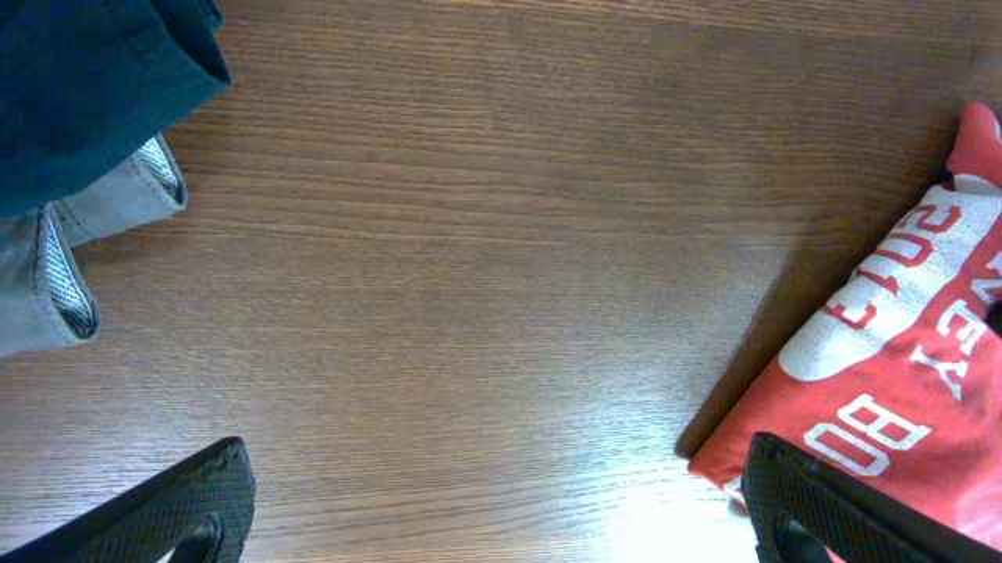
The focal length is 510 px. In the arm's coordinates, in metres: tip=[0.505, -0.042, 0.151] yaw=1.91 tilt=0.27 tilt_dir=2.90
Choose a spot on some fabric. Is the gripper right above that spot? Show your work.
Fabric: pixel (879, 390)
Going straight down, the gripper lands at: (449, 277)
Offset right in the picture ≈ 0.217 m
Offset up in the picture ≈ -0.056 m
Picture right, in the arm's axes = (cos(yaw), sin(yaw)) = (cos(1.91), sin(1.91)) = (-0.333, 0.943)
Picture up, in the arm's axes = (-sin(yaw), cos(yaw)) = (-0.943, -0.333)
Move = offset right × picture right + offset up × picture up = 0.217 × (-0.333, 0.943) + (-0.056) × (-0.943, -0.333) = (-0.019, 0.223) m
Target = tip + move = (0.505, -0.042) + (-0.019, 0.223) = (0.486, 0.181) m
Length of the move = √((-0.019)² + 0.223²) = 0.224 m
Lined up (within 0.02 m)? 0.224 ≥ 0.02, so no
